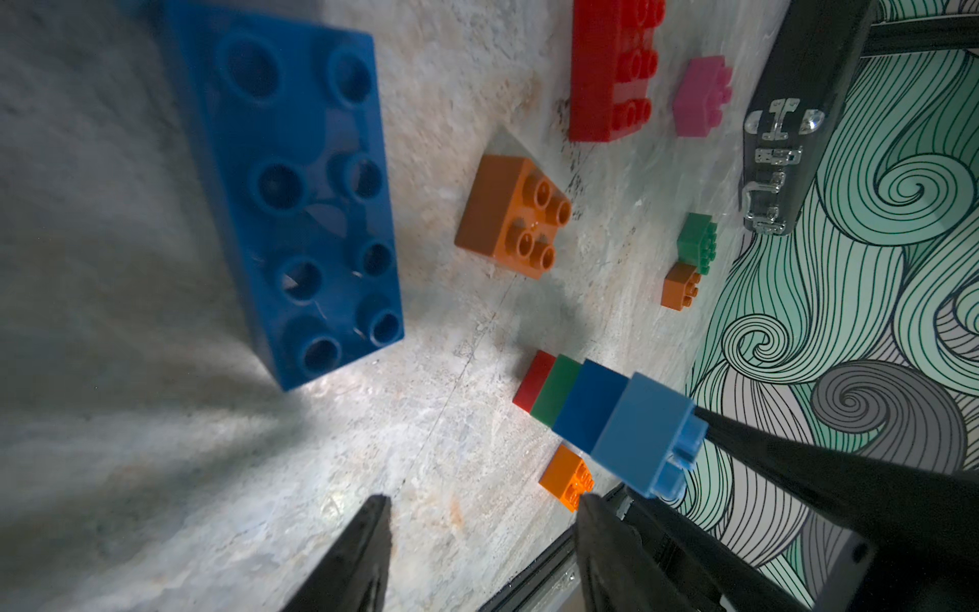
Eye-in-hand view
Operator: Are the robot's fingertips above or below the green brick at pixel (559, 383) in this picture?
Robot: below
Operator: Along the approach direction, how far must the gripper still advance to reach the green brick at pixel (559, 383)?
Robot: 7.2 centimetres
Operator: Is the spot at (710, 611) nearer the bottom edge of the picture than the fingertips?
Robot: yes
